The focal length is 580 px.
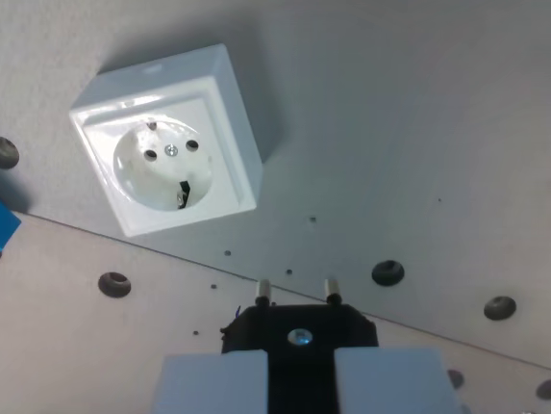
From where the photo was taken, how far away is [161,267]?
324 millimetres

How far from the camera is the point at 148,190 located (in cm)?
25.3

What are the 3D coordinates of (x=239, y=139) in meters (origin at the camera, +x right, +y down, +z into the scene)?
(-0.015, -0.029, 0.248)

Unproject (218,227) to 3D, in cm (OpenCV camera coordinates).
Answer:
(-3.0, 1.1, 31.2)

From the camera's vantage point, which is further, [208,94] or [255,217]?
[255,217]

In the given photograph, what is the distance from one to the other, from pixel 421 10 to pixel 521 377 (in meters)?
0.240

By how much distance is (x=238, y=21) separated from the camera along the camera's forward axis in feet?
0.858

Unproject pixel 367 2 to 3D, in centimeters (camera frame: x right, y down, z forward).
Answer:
(4.1, -9.0, 25.7)

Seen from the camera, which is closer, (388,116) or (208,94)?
(208,94)

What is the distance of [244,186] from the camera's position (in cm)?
24.5

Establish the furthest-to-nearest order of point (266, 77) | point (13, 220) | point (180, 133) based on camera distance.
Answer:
point (13, 220), point (266, 77), point (180, 133)

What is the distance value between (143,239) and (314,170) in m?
0.100

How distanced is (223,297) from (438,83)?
0.165 metres

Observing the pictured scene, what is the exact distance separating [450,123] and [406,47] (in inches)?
1.76

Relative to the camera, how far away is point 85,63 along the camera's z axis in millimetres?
272

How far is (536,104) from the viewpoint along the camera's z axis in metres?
0.279

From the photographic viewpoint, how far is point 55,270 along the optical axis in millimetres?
326

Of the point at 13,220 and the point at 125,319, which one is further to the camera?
the point at 125,319

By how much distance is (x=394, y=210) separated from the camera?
1.006 feet

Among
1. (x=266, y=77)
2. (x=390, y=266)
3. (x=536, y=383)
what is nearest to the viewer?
(x=266, y=77)

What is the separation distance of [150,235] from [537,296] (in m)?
0.222

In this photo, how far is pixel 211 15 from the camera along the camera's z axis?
26.1 cm

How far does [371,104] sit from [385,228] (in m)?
0.071
